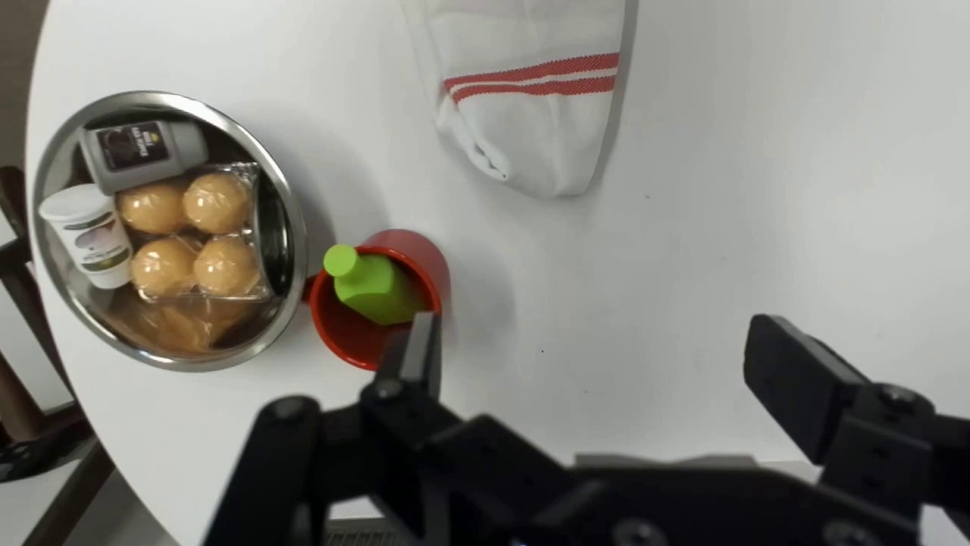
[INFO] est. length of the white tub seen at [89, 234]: 3 inches.
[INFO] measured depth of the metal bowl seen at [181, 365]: 16 inches.
